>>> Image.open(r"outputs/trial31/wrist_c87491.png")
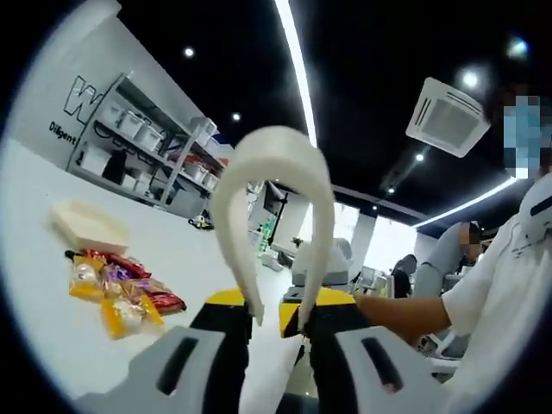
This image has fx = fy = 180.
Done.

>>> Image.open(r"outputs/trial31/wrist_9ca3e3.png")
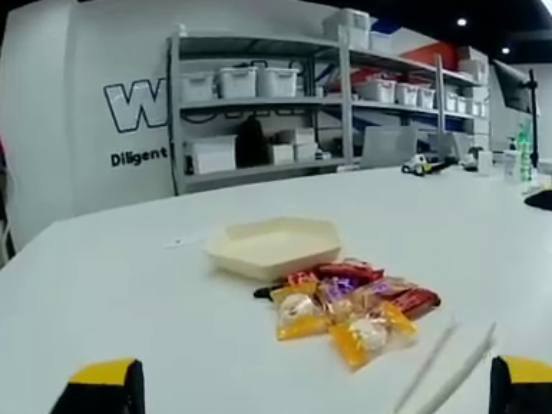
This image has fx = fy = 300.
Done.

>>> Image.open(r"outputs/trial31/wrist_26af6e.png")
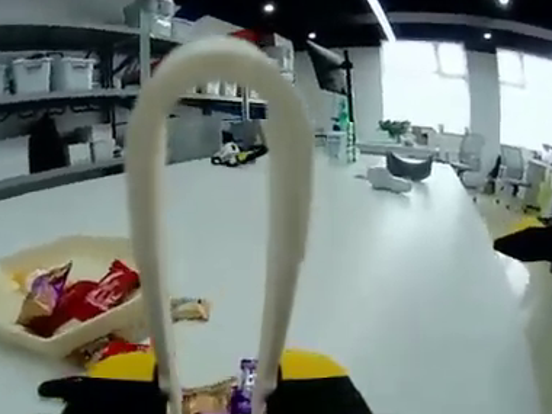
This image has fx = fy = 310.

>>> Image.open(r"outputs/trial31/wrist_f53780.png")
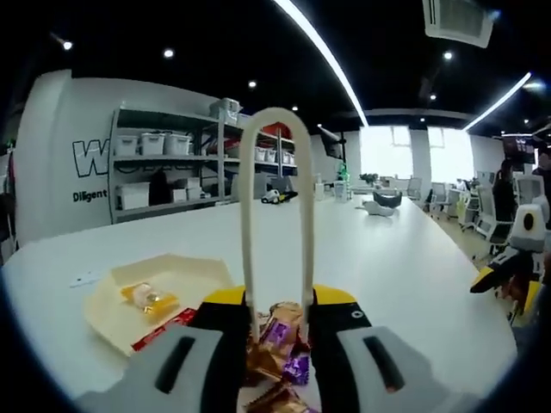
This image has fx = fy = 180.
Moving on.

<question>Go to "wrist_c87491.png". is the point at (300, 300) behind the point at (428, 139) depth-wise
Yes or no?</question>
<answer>No</answer>
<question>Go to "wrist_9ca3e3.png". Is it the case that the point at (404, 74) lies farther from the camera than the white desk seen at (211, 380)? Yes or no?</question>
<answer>Yes</answer>
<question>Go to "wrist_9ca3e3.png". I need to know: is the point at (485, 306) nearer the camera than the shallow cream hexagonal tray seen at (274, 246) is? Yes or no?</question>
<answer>Yes</answer>
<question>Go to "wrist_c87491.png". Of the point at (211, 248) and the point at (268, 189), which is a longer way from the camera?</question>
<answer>Looks like the point at (268, 189).</answer>
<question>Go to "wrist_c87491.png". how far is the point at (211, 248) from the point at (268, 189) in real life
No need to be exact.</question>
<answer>The distance is about 1.5 metres.</answer>
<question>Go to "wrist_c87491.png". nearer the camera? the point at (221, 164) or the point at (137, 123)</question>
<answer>The point at (137, 123), by the look of it.</answer>
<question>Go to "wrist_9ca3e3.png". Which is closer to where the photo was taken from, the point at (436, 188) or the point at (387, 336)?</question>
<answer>Looks like the point at (387, 336).</answer>
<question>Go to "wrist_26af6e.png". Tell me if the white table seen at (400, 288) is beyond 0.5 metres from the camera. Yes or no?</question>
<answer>No</answer>
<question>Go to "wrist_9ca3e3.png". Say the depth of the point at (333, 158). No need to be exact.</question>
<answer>Approximately 2.6 metres.</answer>
